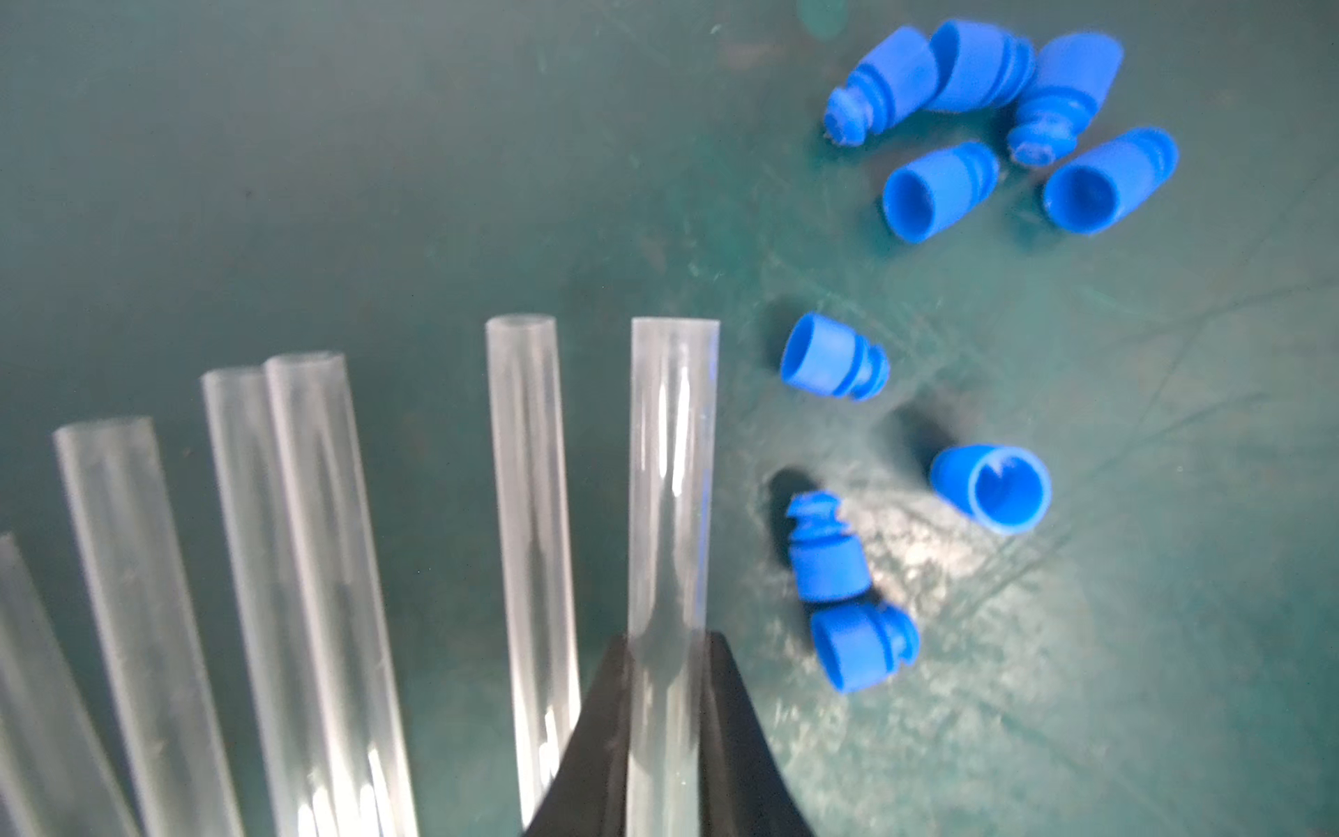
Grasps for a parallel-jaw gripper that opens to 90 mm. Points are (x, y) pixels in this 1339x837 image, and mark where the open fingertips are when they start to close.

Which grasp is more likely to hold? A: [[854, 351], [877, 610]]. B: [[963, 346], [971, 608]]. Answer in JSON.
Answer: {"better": "B", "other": "misses"}

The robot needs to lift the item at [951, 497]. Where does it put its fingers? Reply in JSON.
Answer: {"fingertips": [[946, 564], [988, 390]]}

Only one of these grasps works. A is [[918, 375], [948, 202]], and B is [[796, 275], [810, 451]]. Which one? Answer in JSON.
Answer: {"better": "B", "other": "misses"}

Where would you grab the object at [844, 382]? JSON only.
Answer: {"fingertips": [[812, 449], [845, 278]]}

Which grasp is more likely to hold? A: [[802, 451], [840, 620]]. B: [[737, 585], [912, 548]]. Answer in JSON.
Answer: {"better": "B", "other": "blocked"}

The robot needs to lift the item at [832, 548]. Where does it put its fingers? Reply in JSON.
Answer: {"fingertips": [[739, 544], [904, 527]]}

